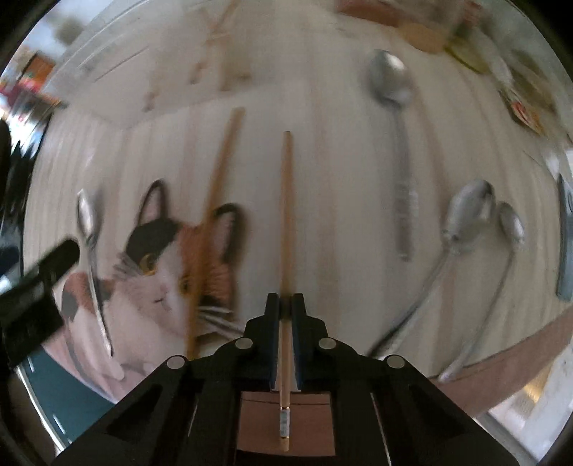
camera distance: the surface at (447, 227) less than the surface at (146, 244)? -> yes
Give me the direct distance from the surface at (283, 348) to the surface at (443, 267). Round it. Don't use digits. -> eleven centimetres
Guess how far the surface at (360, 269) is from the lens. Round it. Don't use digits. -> twelve centimetres
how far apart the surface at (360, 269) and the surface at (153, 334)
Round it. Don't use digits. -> fifteen centimetres
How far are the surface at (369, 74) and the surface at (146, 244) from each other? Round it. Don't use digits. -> twenty-one centimetres
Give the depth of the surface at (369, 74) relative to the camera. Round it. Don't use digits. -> twelve centimetres
